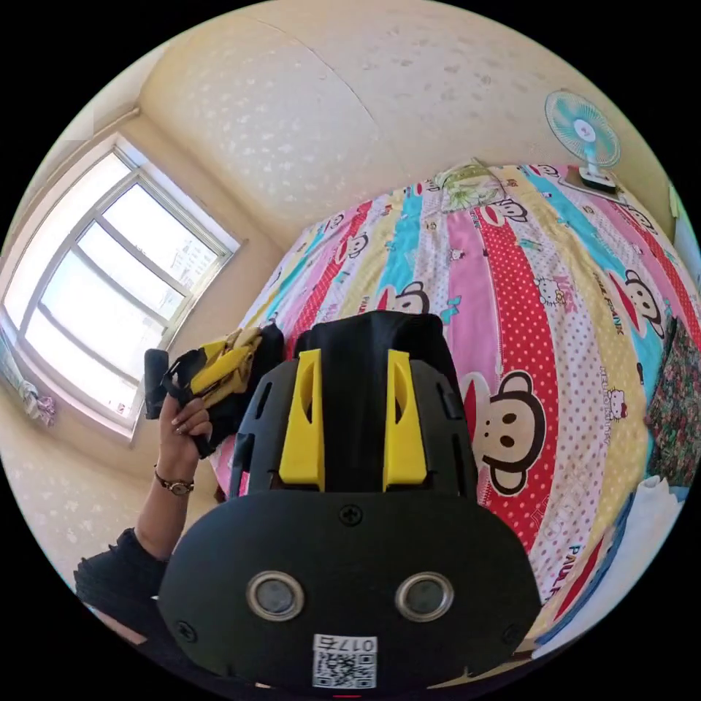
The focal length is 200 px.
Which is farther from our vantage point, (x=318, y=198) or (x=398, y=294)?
(x=318, y=198)

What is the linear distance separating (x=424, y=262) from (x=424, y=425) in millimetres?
624

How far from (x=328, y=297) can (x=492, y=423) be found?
0.651 meters

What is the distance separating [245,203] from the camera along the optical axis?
53.11 inches

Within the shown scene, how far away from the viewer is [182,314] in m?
1.281

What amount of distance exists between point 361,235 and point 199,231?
60.59 inches

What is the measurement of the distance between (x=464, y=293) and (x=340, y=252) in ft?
2.149

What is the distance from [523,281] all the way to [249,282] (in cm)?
178.7

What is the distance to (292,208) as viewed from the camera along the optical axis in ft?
4.374

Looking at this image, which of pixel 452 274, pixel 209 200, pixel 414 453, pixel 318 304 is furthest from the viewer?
pixel 209 200

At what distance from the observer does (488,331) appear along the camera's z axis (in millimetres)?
362

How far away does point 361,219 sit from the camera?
0.985m

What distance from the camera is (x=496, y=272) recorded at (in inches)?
16.08

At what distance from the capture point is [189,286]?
53.65 inches

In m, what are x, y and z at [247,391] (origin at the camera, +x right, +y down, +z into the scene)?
(-0.298, 0.098, 0.549)

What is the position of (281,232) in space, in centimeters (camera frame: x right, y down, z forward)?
(-61.4, -111.5, 157.1)

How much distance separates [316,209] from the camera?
129.5 cm

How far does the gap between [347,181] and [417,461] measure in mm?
1523

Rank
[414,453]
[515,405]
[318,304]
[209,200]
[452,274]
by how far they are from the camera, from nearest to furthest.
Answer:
[414,453] < [515,405] < [452,274] < [318,304] < [209,200]

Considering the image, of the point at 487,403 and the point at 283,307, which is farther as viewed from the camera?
the point at 283,307

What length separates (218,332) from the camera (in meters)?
1.392

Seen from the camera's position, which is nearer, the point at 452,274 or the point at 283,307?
the point at 452,274

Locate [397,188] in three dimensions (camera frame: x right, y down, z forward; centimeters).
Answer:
(28.9, -103.6, 98.0)
